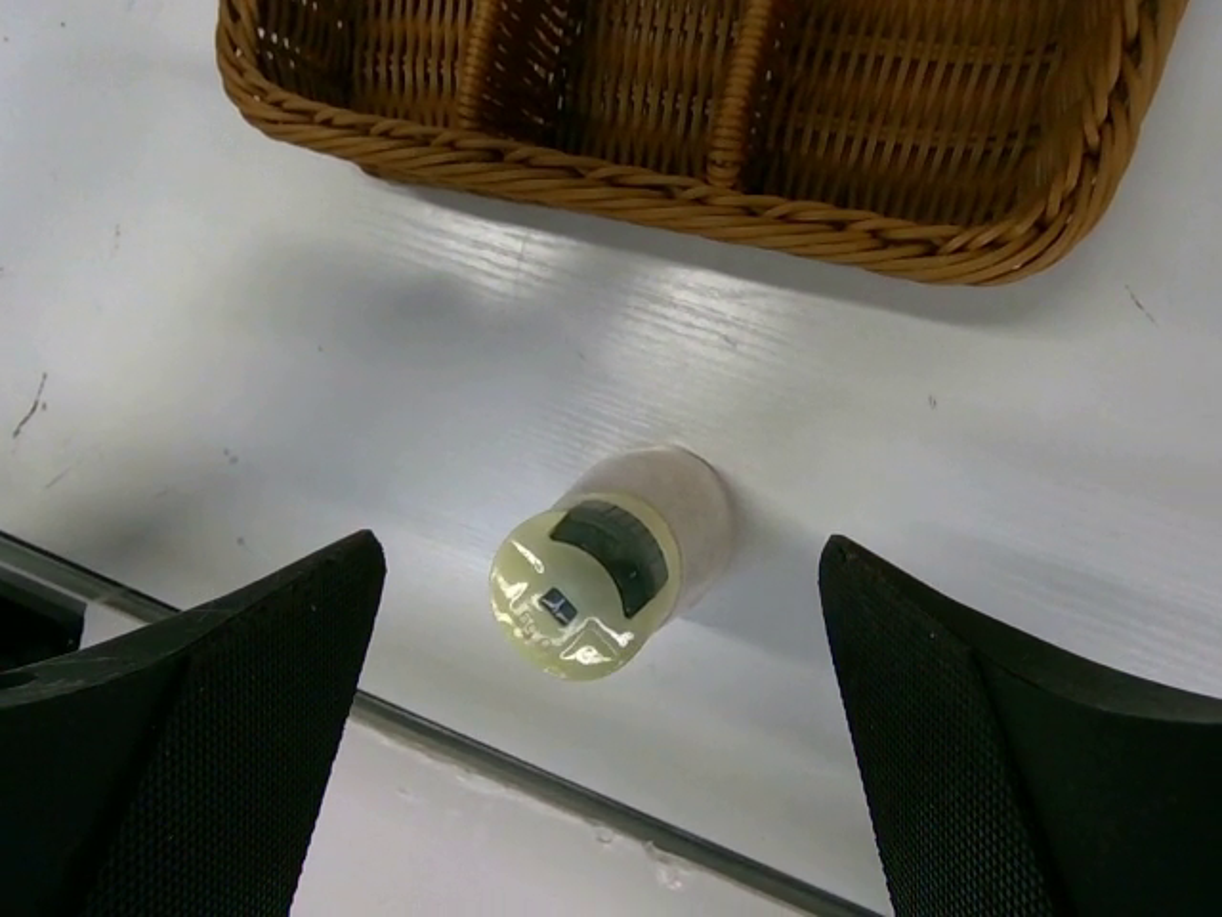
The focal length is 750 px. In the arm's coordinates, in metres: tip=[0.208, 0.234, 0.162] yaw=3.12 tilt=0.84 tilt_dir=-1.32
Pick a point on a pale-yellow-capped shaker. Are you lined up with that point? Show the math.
Pale-yellow-capped shaker: at (583, 589)
Where the gripper would land if it went straight down: (721, 478)
Error right in the picture ≈ -0.020 m
Error up in the picture ≈ -0.019 m
Picture right, in the arm's axes = (cos(yaw), sin(yaw)) = (cos(3.12), sin(3.12)) = (-1.000, 0.022)
Picture up, in the arm's axes = (-sin(yaw), cos(yaw)) = (-0.022, -1.000)
Move = error right * picture right + error up * picture up = -0.020 * (-1.000, 0.022) + (-0.019) * (-0.022, -1.000) = (0.020, 0.019) m
Goal = tip + move = (0.208, 0.234) + (0.020, 0.019) = (0.228, 0.253) m
Distance to move = sqrt(0.020^2 + 0.019^2) = 0.028 m
Lined up (within 0.02 m)? 0.028 >= 0.02, so no
